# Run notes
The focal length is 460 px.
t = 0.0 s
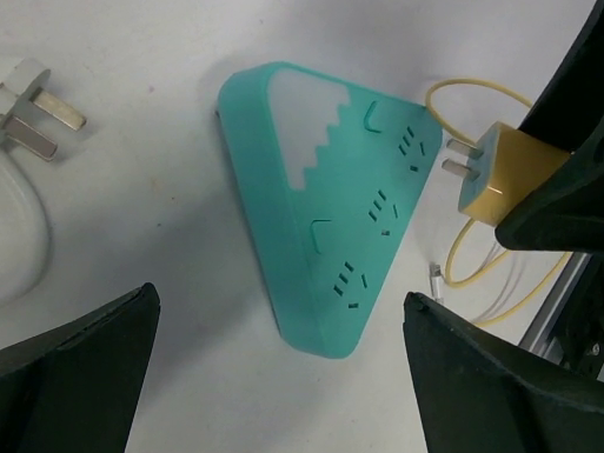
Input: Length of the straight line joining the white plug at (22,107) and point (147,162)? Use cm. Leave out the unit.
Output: 5.4
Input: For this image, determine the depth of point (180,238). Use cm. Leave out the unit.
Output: 20.6
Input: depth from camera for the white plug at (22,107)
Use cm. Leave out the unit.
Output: 15.7
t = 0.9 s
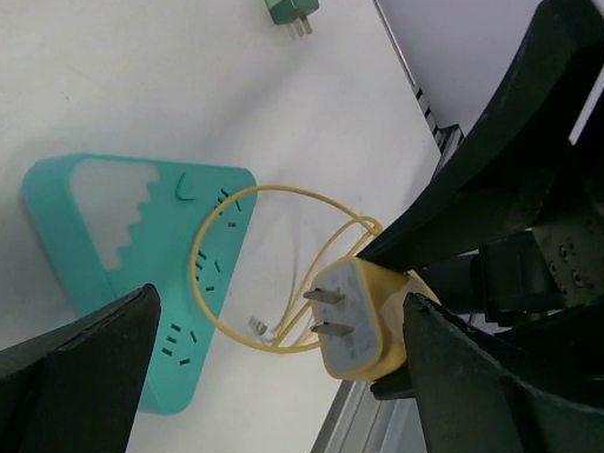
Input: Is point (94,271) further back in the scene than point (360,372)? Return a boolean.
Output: true
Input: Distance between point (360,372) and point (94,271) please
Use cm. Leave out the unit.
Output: 12.1
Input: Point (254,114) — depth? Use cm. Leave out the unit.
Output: 35.4
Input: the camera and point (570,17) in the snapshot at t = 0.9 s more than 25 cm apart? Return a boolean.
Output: false
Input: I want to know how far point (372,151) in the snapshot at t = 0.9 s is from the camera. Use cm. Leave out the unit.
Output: 48.6
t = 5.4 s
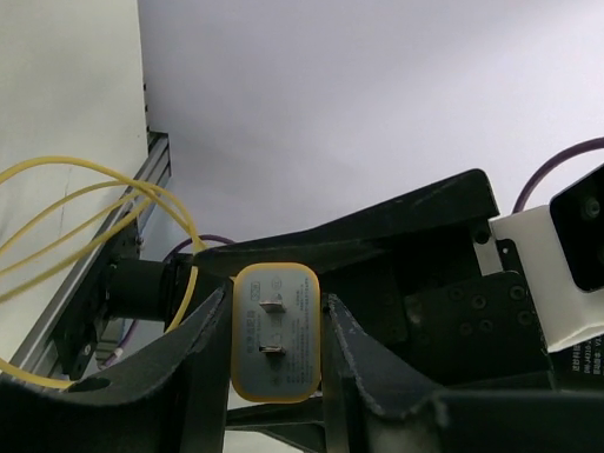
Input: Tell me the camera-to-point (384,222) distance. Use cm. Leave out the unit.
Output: 18.3
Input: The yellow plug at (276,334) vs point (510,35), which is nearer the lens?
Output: yellow plug at (276,334)
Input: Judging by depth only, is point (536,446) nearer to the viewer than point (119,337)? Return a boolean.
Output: true
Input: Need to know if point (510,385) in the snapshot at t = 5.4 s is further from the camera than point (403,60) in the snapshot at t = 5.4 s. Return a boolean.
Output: false
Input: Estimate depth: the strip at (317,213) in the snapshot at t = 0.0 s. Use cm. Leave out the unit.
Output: 19.9
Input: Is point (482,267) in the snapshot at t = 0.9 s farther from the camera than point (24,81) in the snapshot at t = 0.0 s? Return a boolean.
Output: true
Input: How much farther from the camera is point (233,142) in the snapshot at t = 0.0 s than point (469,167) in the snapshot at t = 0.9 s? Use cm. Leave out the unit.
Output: 5.2
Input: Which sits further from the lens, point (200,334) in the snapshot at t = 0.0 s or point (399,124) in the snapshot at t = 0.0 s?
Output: point (399,124) in the snapshot at t = 0.0 s
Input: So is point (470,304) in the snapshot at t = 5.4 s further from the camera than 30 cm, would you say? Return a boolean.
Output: false
